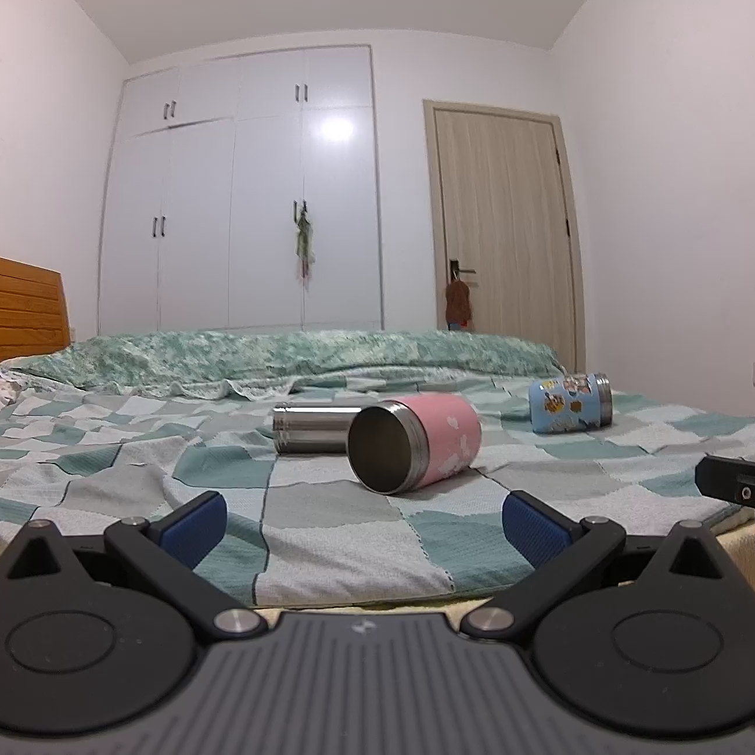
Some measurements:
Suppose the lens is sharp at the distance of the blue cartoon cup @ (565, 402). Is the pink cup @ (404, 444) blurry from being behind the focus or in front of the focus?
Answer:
In front of the focus.
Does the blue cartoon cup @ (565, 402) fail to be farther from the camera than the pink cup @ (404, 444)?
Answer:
No.
